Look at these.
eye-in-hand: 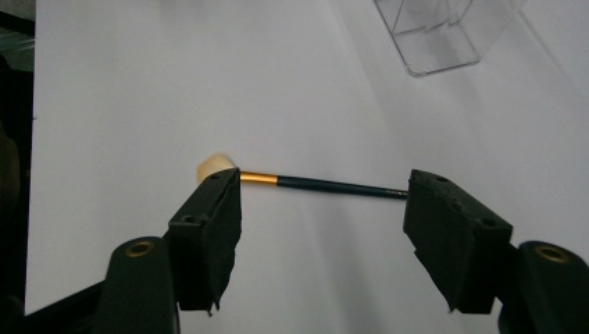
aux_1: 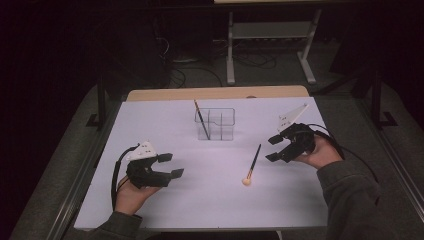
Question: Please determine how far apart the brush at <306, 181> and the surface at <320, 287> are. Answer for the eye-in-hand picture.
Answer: 64 millimeters

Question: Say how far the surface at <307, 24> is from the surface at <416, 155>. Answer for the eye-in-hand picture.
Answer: 139 millimeters

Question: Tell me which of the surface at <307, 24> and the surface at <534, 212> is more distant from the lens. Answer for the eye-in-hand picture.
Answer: the surface at <307, 24>

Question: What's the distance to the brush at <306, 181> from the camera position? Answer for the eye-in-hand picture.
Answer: 195 millimeters

